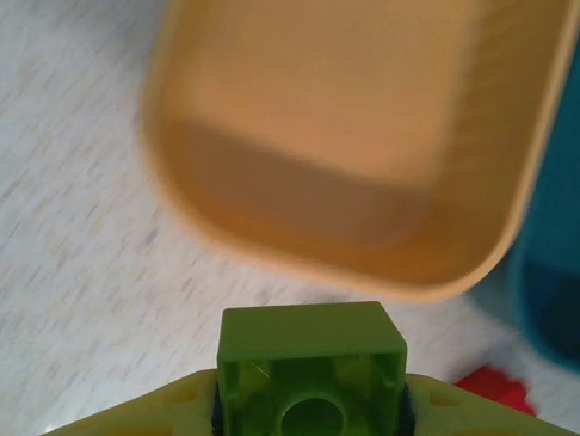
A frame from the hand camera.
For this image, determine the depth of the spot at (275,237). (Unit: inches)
about 9.1 in
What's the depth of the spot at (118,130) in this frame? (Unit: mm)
about 221 mm
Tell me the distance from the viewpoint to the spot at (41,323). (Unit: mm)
about 217 mm
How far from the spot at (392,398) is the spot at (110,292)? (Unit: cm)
about 17.5 cm
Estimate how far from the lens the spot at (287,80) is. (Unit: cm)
about 23.5 cm
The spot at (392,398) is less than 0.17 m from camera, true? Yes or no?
yes
